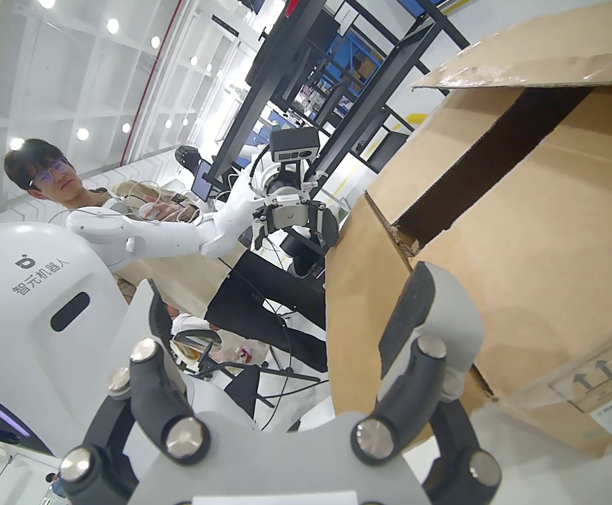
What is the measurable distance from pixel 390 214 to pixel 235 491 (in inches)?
9.85

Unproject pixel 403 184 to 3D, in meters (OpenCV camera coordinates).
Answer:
(0.101, -0.069, 0.267)

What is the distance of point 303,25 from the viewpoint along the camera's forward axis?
30.64 inches

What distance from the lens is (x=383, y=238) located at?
25.0 cm

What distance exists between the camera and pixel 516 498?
0.628 ft

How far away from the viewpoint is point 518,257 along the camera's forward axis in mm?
128

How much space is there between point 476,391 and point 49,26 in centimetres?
474.6

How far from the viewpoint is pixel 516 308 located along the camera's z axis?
0.391 feet

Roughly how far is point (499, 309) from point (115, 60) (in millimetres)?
5448

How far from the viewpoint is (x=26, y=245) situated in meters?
0.30

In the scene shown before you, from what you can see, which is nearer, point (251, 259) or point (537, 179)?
point (537, 179)

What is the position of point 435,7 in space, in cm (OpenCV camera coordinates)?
(36.5, -68.4, 66.9)

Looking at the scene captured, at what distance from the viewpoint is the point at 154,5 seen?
11.497ft

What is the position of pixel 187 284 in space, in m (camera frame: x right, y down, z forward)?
(-0.443, 0.129, 0.937)

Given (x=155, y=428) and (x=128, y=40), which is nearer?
(x=155, y=428)

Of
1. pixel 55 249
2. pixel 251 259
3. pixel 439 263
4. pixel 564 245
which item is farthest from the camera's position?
pixel 251 259

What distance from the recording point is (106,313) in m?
0.36

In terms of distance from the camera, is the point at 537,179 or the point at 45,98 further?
the point at 45,98

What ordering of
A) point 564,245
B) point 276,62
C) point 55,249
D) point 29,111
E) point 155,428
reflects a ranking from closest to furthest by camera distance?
point 155,428 < point 564,245 < point 55,249 < point 276,62 < point 29,111

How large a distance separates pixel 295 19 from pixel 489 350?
2.930 ft

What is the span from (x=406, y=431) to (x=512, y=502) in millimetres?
256

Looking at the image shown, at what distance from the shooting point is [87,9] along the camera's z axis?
108.02 inches

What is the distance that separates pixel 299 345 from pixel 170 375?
1.24 meters
